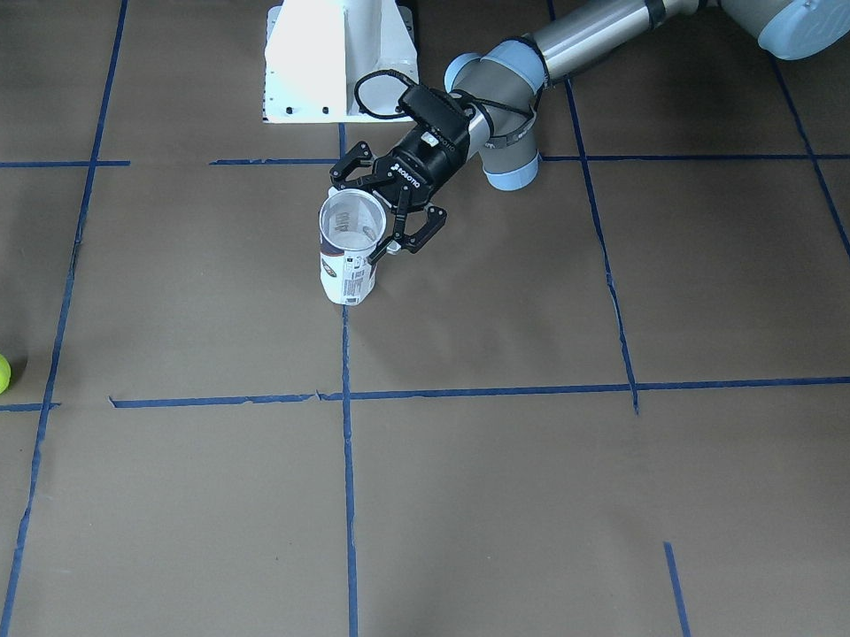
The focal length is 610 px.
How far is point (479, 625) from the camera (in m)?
0.726
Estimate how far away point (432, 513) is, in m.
0.778
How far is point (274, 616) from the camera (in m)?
0.723
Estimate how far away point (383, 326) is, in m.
0.881
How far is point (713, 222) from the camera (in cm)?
97.7
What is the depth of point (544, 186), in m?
0.996
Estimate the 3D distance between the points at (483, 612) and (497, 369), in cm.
31.2
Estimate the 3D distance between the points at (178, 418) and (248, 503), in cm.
14.9
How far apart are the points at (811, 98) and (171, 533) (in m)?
1.275
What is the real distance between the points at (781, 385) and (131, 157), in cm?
103.9
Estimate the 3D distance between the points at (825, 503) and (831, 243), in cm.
42.3
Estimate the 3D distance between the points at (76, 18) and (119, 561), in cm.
93.6
